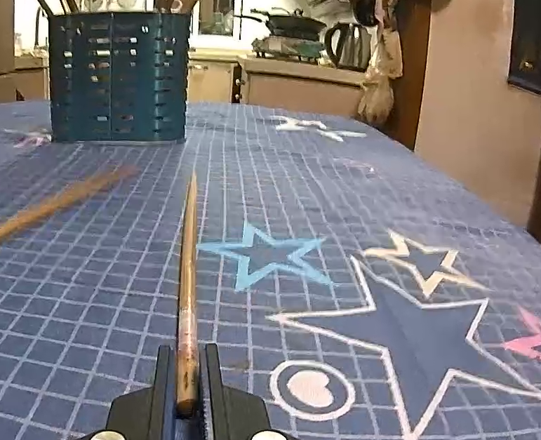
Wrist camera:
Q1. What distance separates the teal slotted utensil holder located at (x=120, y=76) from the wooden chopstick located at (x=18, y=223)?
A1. 22.8 cm.

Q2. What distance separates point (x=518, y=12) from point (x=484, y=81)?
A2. 33.9 cm.

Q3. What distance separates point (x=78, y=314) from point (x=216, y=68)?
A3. 293.8 cm.

